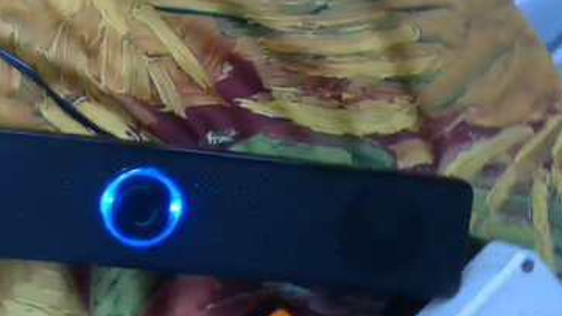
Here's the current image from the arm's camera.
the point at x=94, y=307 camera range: 0.373m
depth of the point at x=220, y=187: 0.329m
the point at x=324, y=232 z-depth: 0.340m
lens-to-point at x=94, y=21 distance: 0.368m
